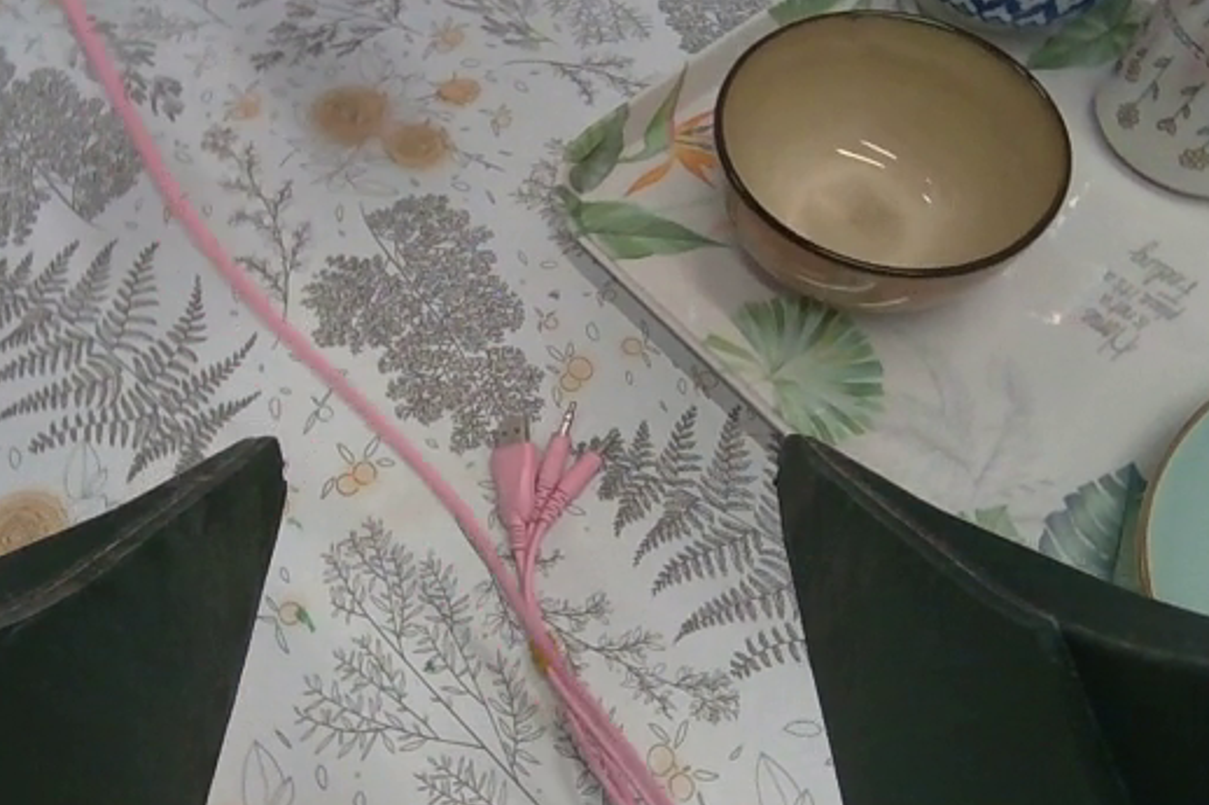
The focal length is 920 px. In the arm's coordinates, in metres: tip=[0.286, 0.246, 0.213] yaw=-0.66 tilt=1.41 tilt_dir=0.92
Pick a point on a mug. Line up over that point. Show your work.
Mug: pixel (1191, 99)
Spot straight below the gripper: (549, 684)
Error right in the image: about 0.261 m
Error up in the image: about 0.213 m
Image right, in the arm's axes = (cos(yaw), sin(yaw)) = (cos(-0.66), sin(-0.66)) = (0.790, -0.613)
Image up, in the arm's axes = (-sin(yaw), cos(yaw)) = (0.613, 0.790)
Move = error right * image right + error up * image up = 0.261 * (0.790, -0.613) + 0.213 * (0.613, 0.790) = (0.337, 0.008) m
Target = tip + move = (0.286, 0.246) + (0.337, 0.008) = (0.623, 0.254) m
Length of the move = sqrt(0.337^2 + 0.008^2) = 0.337 m
Lined up before the move (within 0.02 m)? 0.337 >= 0.02, so no
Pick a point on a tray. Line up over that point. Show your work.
Tray: pixel (1025, 407)
Spot straight below the gripper: (549, 684)
Error right in the image: about 0.187 m
Error up in the image: about 0.102 m
Image right, in the arm's axes = (cos(yaw), sin(yaw)) = (cos(-0.66), sin(-0.66)) = (0.790, -0.613)
Image up, in the arm's axes = (-sin(yaw), cos(yaw)) = (0.613, 0.790)
Move = error right * image right + error up * image up = 0.187 * (0.790, -0.613) + 0.102 * (0.613, 0.790) = (0.210, -0.034) m
Target = tip + move = (0.286, 0.246) + (0.210, -0.034) = (0.496, 0.212) m
Length of the move = sqrt(0.210^2 + (-0.034)^2) = 0.213 m
Lined up before the move (within 0.02 m)? 0.213 >= 0.02, so no
